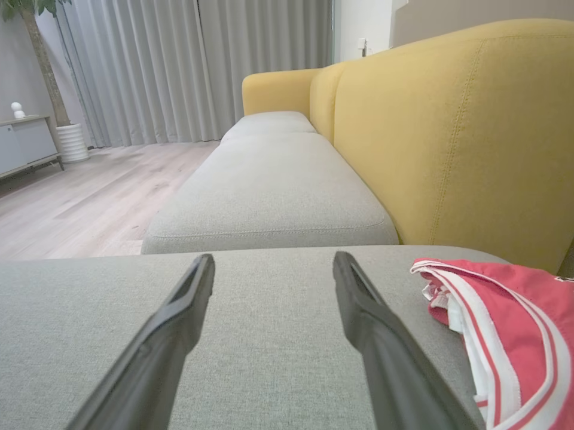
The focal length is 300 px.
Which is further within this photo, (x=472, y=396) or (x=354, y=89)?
(x=354, y=89)

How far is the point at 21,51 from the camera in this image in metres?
2.601

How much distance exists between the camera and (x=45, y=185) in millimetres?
2242

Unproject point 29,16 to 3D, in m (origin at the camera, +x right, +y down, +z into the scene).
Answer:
(-2.322, -1.809, 2.552)

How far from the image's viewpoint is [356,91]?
109.4 centimetres

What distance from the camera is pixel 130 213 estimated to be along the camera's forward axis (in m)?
1.601

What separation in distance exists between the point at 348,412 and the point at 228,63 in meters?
3.714

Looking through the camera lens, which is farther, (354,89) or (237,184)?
(354,89)

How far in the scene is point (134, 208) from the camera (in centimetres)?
166.8

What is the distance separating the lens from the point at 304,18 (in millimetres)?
3244

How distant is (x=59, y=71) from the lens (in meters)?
3.108

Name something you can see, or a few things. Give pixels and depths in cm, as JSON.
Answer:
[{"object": "mustard yellow fabric backrest", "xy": [472, 131], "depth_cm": 49.7}]

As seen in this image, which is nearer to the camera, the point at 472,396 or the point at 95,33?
the point at 472,396

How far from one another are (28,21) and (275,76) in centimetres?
230.7

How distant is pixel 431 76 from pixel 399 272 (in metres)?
0.385

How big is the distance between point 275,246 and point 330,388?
1.237ft

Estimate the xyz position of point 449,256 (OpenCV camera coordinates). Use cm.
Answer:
(23.2, 6.0, 42.8)

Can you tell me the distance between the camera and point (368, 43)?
2.018 m
